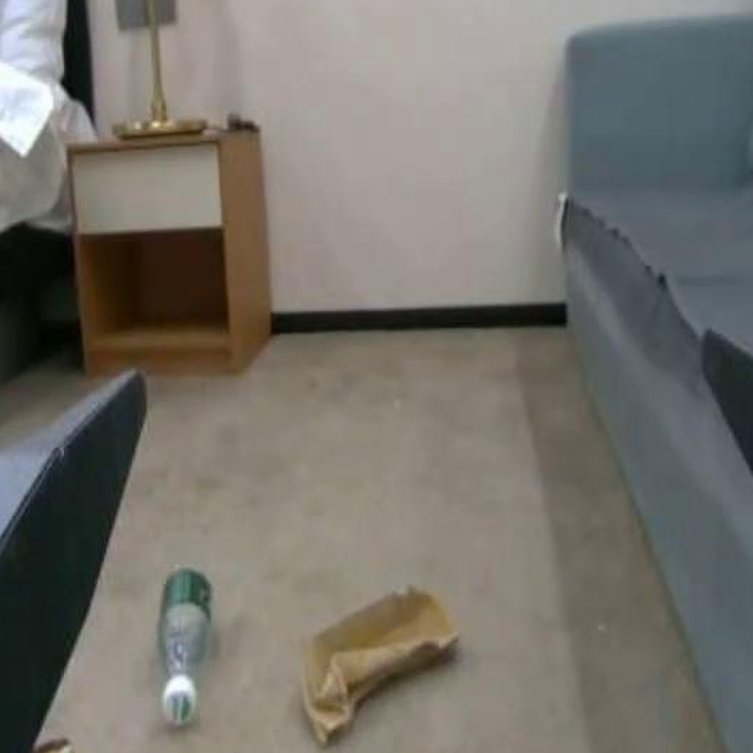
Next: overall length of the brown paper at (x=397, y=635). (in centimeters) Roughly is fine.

Looks like 17cm.

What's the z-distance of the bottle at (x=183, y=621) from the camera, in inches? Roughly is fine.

It's 29in away.

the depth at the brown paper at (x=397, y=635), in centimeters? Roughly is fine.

The depth is 73cm.

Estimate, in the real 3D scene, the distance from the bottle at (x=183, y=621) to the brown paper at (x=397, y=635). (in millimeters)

~229mm

